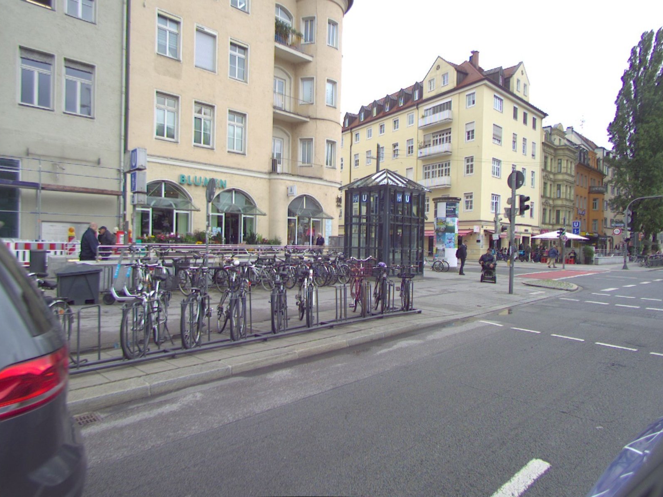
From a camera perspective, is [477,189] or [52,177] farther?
[477,189]

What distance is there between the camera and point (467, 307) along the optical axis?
33.1 feet

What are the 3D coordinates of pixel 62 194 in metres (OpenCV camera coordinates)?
(-11.25, -2.20, 16.55)

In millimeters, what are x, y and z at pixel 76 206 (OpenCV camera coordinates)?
(-10907, -1710, 16920)

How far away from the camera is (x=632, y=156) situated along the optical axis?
57250mm

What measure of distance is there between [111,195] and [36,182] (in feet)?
10.3

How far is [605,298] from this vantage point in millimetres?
12805

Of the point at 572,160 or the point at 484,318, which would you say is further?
the point at 572,160

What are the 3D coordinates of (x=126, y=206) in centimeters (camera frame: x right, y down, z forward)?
(-940, -185, 1829)

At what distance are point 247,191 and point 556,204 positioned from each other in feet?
159

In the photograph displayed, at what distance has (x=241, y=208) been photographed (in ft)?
75.2

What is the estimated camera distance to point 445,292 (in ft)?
42.0

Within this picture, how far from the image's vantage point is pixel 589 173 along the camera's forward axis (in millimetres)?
67102

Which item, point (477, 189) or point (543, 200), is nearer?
point (477, 189)

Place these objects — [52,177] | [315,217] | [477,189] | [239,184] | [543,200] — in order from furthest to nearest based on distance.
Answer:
[543,200]
[477,189]
[315,217]
[239,184]
[52,177]

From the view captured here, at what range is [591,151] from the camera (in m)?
68.7

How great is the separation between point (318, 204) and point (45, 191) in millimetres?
14527

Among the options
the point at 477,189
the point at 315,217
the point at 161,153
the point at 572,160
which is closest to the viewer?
the point at 161,153

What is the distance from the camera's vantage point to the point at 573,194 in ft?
192

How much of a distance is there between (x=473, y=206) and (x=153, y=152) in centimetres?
3456

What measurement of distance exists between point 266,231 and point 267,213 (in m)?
1.02

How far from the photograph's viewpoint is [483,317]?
8985 mm

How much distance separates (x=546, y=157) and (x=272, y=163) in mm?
43912
